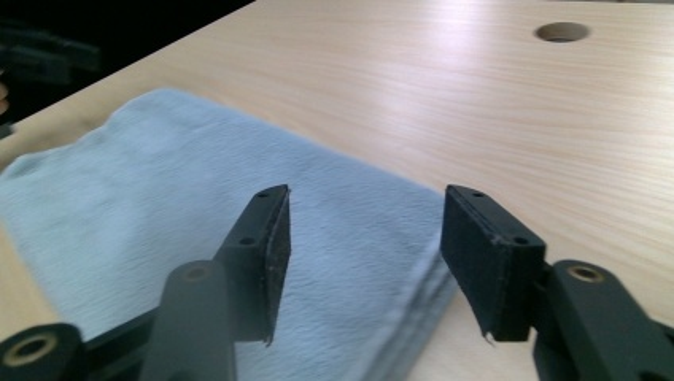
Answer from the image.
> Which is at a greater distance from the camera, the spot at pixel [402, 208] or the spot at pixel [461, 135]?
the spot at pixel [461, 135]
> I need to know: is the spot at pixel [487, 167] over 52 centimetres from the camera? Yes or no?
no
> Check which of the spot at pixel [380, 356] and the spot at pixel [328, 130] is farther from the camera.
the spot at pixel [328, 130]
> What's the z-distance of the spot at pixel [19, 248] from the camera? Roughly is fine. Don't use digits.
twenty-eight centimetres
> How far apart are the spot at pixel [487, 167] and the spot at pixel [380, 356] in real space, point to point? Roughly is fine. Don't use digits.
fifteen centimetres
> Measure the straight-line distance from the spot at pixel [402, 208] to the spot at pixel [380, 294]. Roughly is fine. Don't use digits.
seven centimetres
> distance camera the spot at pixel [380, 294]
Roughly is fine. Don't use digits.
nineteen centimetres
